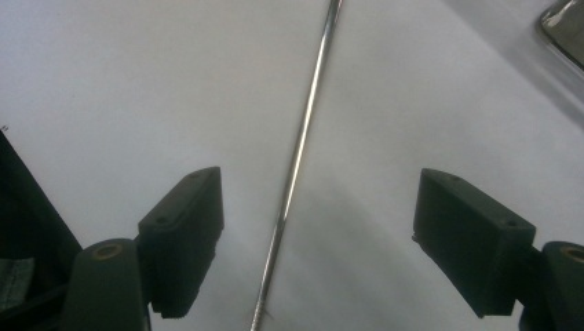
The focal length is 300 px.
The point at (x=199, y=22) lies at roughly 16 centimetres from the camera.
Comparing the point at (x=219, y=315) with the point at (x=193, y=66), the object at greater depth is the point at (x=193, y=66).
The point at (x=453, y=288) has a depth from the camera of 13 centimetres.
The camera sees the point at (x=127, y=40) at a depth of 15 centimetres.
Straight-line distance, the point at (x=98, y=94) to the point at (x=199, y=22): 6 centimetres.
From where the picture was taken, the point at (x=98, y=94) is about 15 centimetres away.
The point at (x=390, y=181) lies at roughly 14 centimetres from the camera.
